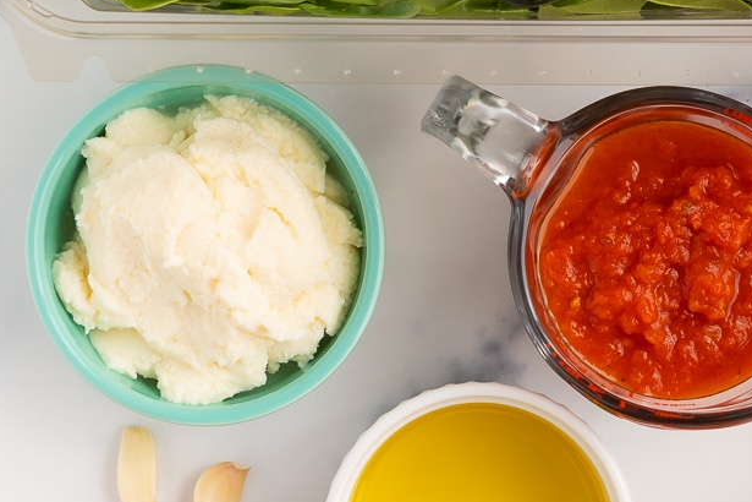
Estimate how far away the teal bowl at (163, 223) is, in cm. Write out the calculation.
Edges: (27, 245), (384, 245)
Actual size ≈ 10.2 cm
Size in pixels = 384 − 27 = 357 px
Focal length ≈ 2800 px
Depth = focal length × actual size / size in pixels = 2800 × 10.2 / 357 = 80.0 cm
